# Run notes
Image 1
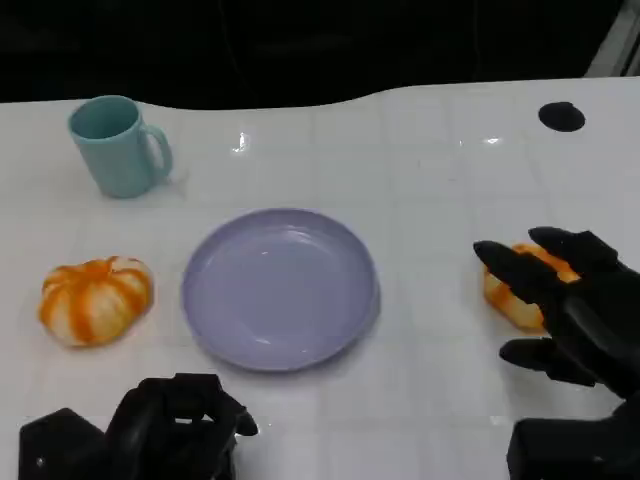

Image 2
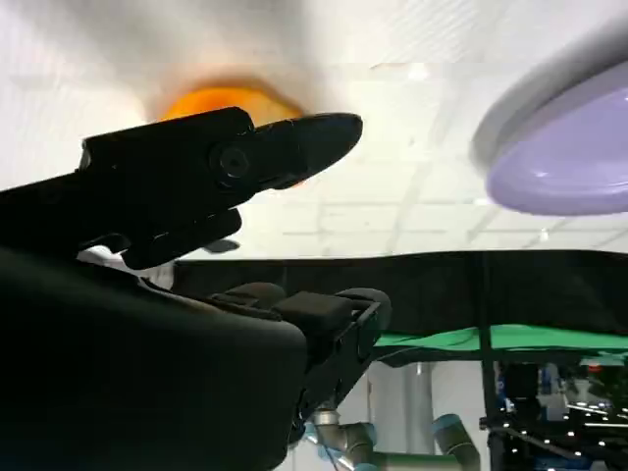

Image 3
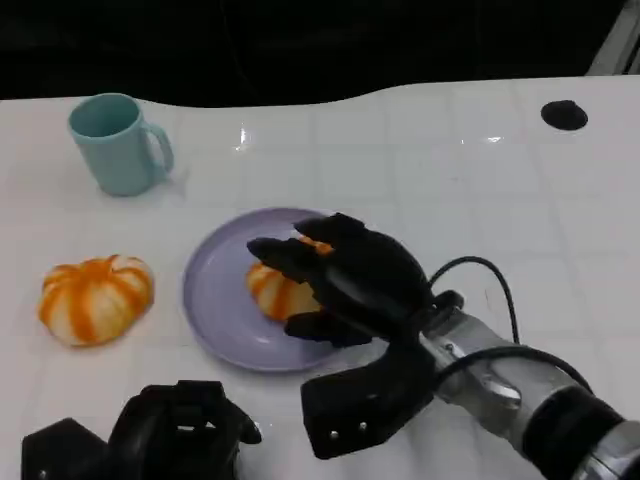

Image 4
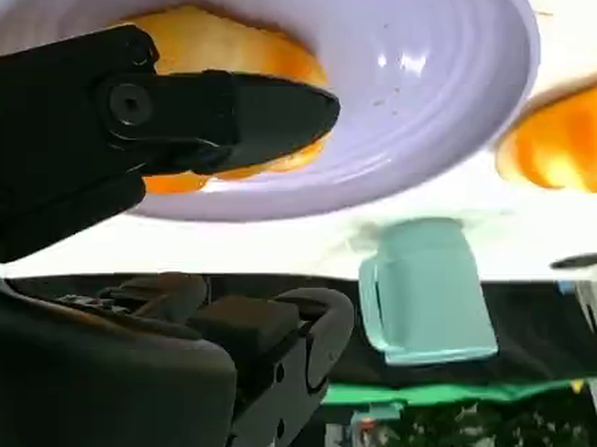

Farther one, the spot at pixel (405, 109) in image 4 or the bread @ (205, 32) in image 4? the spot at pixel (405, 109) in image 4
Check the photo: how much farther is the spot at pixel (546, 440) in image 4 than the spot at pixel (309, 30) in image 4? 3.491 m
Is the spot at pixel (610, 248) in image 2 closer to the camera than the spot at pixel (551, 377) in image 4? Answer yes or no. yes
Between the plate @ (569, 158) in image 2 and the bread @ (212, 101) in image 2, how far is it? 0.234 m
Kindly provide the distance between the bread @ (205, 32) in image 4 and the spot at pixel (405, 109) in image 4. 0.100 m
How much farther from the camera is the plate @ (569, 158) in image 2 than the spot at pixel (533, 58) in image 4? 0.081 m
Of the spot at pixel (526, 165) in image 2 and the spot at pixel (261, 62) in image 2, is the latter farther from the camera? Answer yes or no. no
